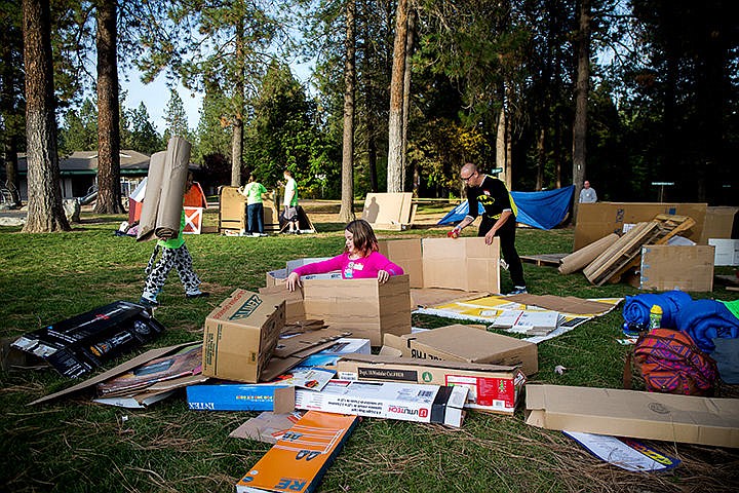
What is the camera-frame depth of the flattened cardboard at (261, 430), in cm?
270.7
